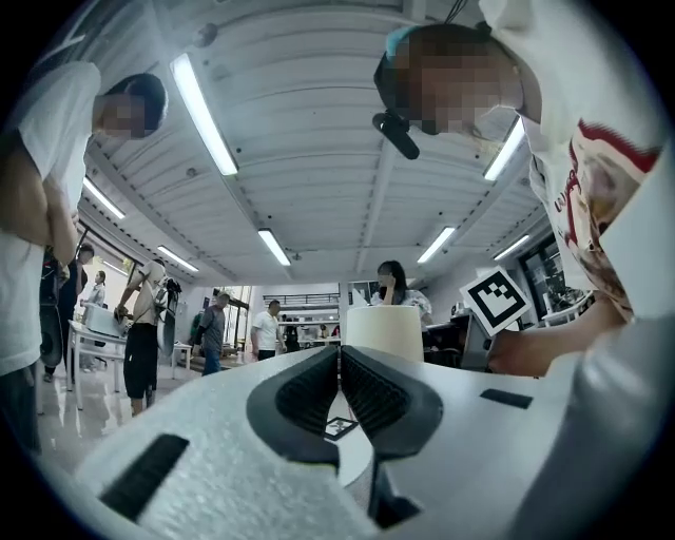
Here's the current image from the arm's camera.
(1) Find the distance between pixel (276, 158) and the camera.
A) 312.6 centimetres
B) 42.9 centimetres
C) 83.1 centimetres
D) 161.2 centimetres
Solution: D) 161.2 centimetres
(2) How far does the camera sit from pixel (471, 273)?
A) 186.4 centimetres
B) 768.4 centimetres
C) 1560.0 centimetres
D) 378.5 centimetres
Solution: D) 378.5 centimetres
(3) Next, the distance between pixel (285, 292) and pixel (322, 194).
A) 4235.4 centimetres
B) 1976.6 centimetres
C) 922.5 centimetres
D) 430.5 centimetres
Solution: D) 430.5 centimetres
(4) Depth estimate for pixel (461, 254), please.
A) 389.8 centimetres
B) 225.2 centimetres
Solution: A) 389.8 centimetres
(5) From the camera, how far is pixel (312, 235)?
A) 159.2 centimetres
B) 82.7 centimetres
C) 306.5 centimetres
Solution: C) 306.5 centimetres
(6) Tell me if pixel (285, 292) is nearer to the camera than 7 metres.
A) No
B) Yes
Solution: B) Yes
